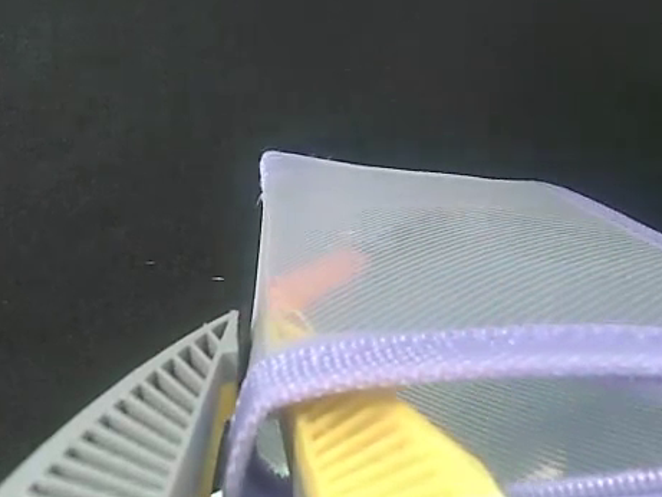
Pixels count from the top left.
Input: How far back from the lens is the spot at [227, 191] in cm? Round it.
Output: 31cm
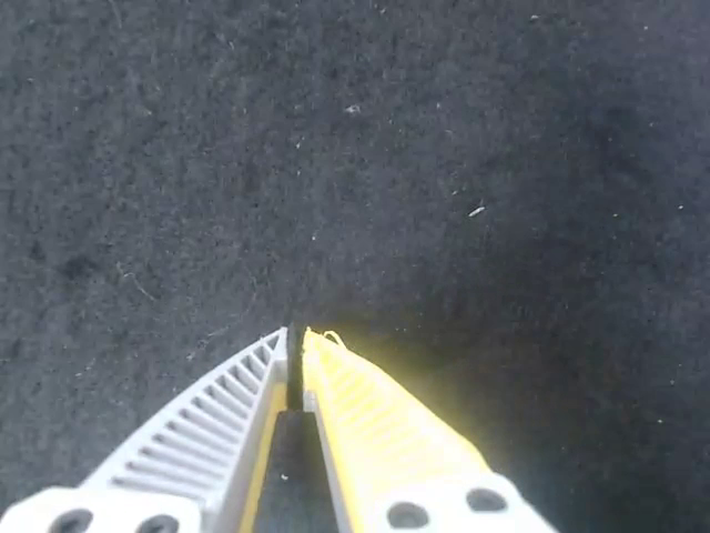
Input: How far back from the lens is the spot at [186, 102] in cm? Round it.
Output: 16cm
